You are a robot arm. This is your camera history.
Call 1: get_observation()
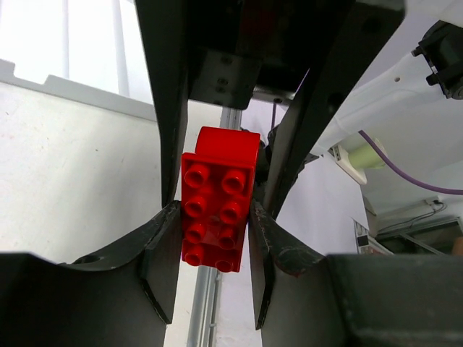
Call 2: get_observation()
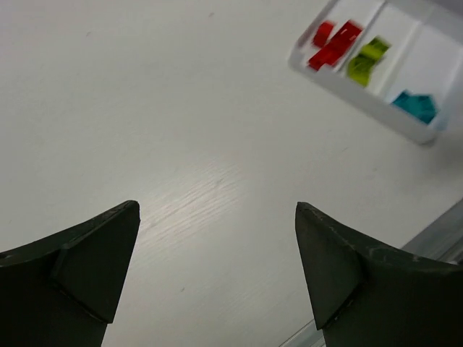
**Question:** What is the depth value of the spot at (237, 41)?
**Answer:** 48.1 centimetres

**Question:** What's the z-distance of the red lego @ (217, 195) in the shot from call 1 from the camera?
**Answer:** 13.2 centimetres

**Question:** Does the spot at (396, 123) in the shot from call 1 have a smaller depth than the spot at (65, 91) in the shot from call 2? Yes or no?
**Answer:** No

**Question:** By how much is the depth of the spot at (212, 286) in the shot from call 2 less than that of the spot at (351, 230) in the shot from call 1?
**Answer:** 49.0 centimetres

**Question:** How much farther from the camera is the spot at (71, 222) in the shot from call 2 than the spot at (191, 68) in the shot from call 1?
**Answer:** 18.6 centimetres

